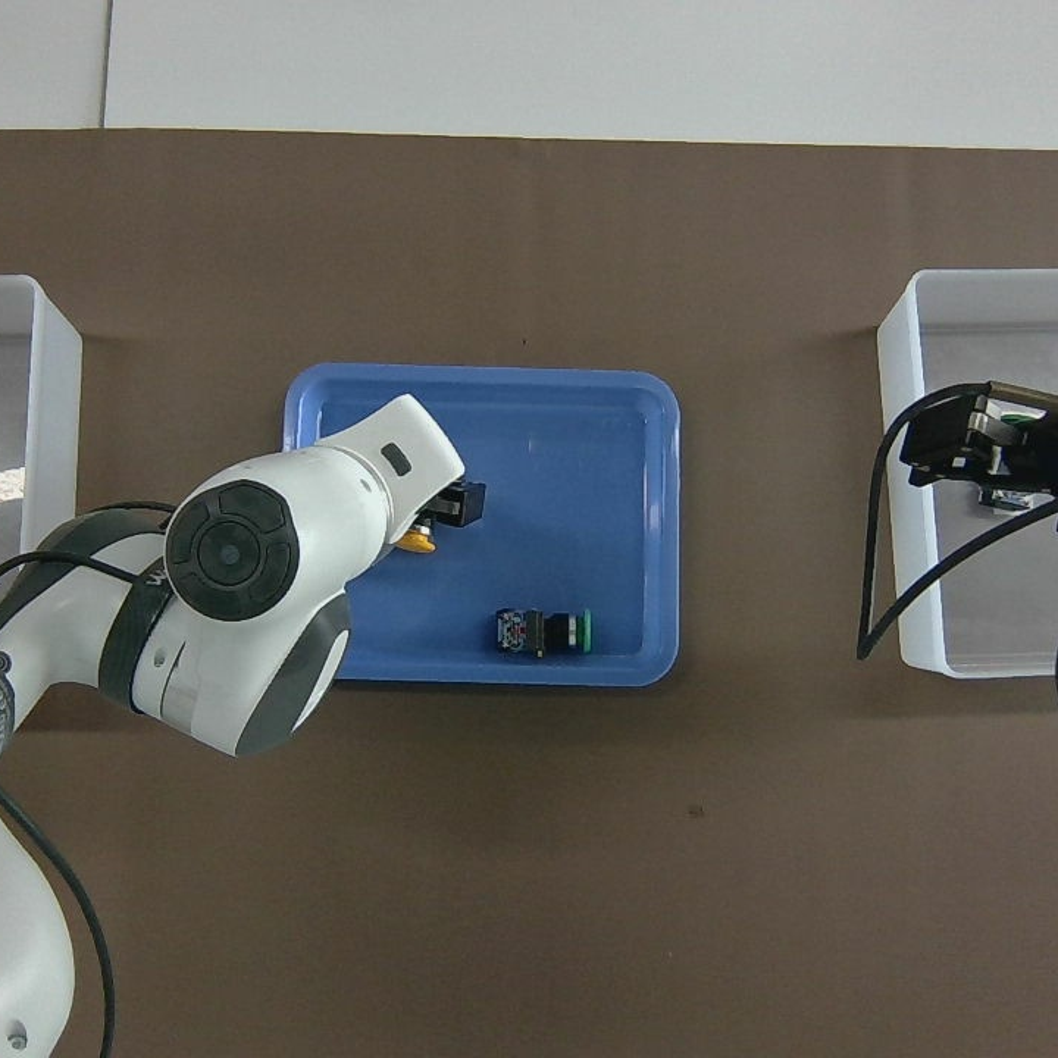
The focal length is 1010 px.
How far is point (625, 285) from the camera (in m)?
0.92
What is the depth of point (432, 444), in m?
0.64
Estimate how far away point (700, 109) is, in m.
0.94
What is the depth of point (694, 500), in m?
0.89
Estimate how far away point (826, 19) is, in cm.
96.1
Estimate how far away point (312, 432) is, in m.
0.88
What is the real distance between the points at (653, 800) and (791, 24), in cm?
73.5
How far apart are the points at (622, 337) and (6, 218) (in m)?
0.57
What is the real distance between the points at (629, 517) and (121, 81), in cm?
62.0
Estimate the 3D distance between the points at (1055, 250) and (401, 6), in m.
0.65
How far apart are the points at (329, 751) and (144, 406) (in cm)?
34.5
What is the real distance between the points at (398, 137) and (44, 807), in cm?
66.3
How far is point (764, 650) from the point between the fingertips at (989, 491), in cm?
29.8
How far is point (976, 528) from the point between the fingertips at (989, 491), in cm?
30.1
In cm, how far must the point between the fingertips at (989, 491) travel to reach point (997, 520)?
30.9
